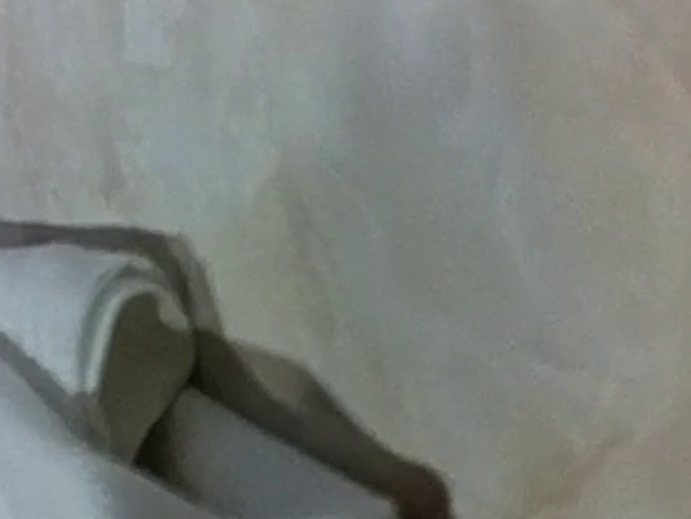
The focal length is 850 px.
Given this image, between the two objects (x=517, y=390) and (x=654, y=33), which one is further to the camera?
(x=517, y=390)

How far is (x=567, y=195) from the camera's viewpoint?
6.9 cm

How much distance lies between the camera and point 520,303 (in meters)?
0.076

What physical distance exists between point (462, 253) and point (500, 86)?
0.017 meters

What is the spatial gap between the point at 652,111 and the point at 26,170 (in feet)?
0.529

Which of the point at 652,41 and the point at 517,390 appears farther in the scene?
the point at 517,390

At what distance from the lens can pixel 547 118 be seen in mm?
69

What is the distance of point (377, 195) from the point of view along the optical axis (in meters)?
0.089

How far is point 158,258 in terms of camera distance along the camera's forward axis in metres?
0.137

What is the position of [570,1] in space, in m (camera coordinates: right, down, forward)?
(0.018, -0.020, 0.064)

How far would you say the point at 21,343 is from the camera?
13.7cm

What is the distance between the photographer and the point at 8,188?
0.669 ft

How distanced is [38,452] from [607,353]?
83 millimetres

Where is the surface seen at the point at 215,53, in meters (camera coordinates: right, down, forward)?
(-0.017, -0.027, 0.108)

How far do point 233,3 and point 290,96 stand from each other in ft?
0.052

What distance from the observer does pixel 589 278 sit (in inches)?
2.73

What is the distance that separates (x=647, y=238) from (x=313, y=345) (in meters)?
0.052

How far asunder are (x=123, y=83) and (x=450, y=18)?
2.94 inches

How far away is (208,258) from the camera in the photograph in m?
0.123

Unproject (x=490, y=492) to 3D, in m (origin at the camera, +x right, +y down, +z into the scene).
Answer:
(0.015, 0.024, 0.085)
